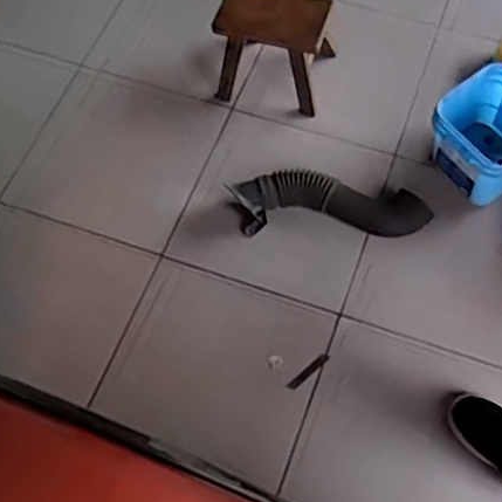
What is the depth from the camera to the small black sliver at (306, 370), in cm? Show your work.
Opposite edges: (287, 388), (328, 354)
Actual size across the line of sight ≈ 10.5 cm
Size in pixels = sqrt((328 - 287)^2 + (388 - 354)^2) = 53 px
Focal length ≈ 720 px
Depth = focal length * actual size / size in pixels = 720 * 10.5 / 53 = 142.6 cm
